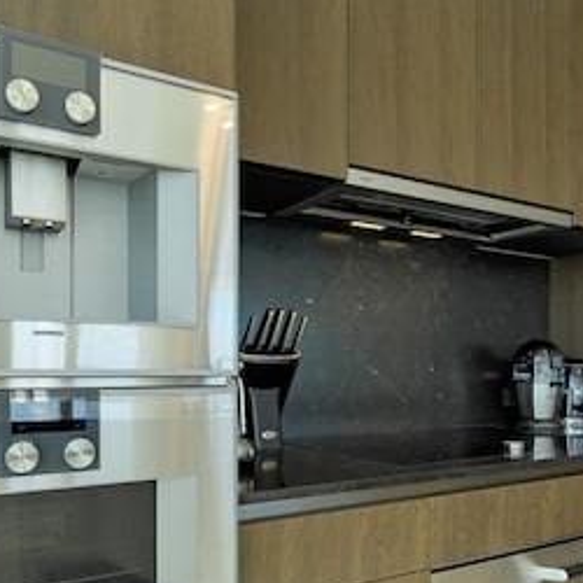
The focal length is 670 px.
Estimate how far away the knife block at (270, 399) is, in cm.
161.3
